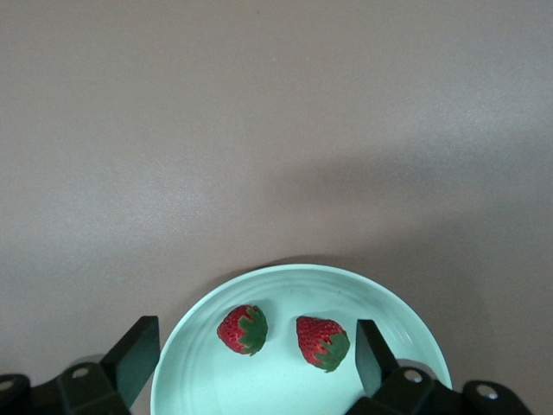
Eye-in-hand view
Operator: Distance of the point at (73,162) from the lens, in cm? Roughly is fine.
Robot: About 24 cm.
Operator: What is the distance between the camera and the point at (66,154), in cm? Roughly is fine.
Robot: About 24 cm.
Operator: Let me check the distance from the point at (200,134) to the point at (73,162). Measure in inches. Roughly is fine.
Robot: About 4 in.
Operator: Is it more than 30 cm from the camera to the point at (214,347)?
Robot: No.
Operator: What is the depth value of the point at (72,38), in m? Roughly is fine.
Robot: About 0.23 m.
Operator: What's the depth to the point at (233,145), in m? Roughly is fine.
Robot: About 0.24 m.
